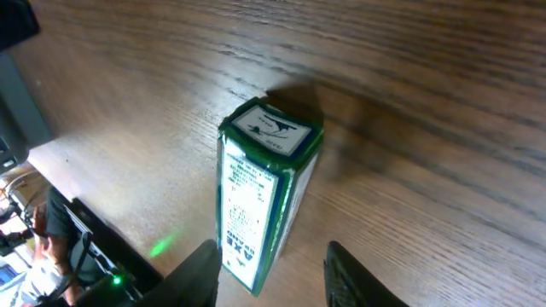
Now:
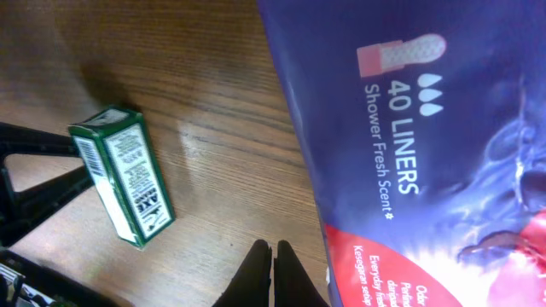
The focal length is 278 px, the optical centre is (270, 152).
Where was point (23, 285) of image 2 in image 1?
[91, 242]
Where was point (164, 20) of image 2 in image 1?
out of view
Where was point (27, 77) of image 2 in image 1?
[127, 26]
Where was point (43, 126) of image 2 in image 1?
[135, 95]
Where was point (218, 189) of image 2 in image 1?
[398, 261]
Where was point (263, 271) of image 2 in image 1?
on the gripper
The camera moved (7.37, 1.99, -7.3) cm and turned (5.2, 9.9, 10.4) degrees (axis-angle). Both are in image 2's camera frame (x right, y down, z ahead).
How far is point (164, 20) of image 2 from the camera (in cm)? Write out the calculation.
Match in image 1: out of view, so can't triangulate
Depth ≈ 13.9 cm
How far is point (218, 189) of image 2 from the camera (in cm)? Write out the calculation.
Match in image 1: (398, 261)
Lens distortion: small
Corrected for the turn = (398, 261) rotated by (-5.2, -9.9, -10.4) degrees = (366, 262)
Parallax in x = 366 - 218 = 148 px
Pixels from centre = 366 - 270 = 96 px
Depth = (focal length × move right - pixels from centre × move ahead) / parallax = (278 × 7.37 - 96 × (-7.3)) / 148 = (2048.86 - (-700.8)) / 148 = 2749.66 / 148 = 18.6 cm
